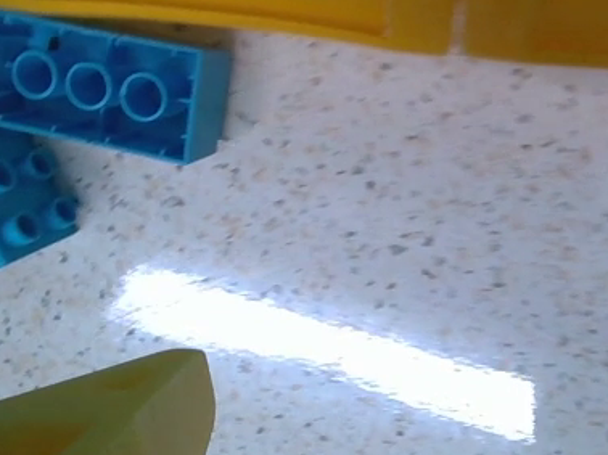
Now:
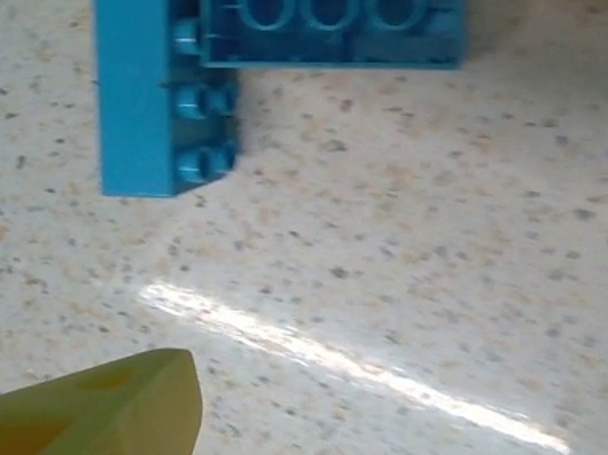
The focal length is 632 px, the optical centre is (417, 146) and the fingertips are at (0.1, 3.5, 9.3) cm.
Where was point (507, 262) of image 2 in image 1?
[335, 296]
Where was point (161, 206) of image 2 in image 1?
[28, 264]
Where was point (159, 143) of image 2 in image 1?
out of view
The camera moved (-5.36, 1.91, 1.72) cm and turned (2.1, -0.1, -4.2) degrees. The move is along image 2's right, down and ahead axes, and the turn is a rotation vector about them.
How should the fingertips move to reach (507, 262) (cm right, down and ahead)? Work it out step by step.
In image 1: (335, 296)
Lens distortion: small
With the camera's turn undone = (335, 296) rotated by (-2.1, 0.1, 4.2) degrees = (324, 314)
Shift in x = 324 - 507 = -183 px
Pixels from centre = 324 - 417 = -93 px
Depth = (focal length * move right - pixels from centre * move ahead) / shift = (632 * (-5.36) - (-93) * 1.72) / (-183) = (-3387.52 - (-159.96)) / (-183) = -3227.56 / (-183) = 17.6 cm
Right of the camera = (x - centre x) * depth / focal length = (507 - 417) * 17.6 / 632 = 2.5 cm
Down from the camera = (y - centre y) * depth / focal length = (262 - 146) * 17.6 / 632 = 3.2 cm
Offset = (right, down, depth) - fingertips = (2.5, 3.2, 17.6) - (0.1, 3.5, 9.3) = (2.4, -0.3, 8.3) cm
Is that point where the fingertips would close? no
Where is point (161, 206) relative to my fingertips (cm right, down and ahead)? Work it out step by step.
In image 1: (28, 264)
Lens distortion: small
With the camera's turn undone = (28, 264) rotated by (-2.1, 0.1, 4.2) degrees = (18, 259)
Shift in x = 18 - 161 = -143 px
Pixels from centre = 18 - 417 = -399 px
Depth = (focal length * move right - pixels from centre * move ahead) / shift = (632 * (-5.36) - (-399) * 1.72) / (-143) = (-3387.52 - (-686.28)) / (-143) = -2701.24 / (-143) = 18.9 cm
Right of the camera = (x - centre x) * depth / focal length = (161 - 417) * 18.9 / 632 = -7.7 cm
Down from the camera = (y - centre y) * depth / focal length = (206 - 146) * 18.9 / 632 = 1.8 cm
Offset = (right, down, depth) - fingertips = (-7.7, 1.8, 18.9) - (0.1, 3.5, 9.3) = (-7.8, -1.7, 9.6) cm
Is that point where the fingertips would close? no
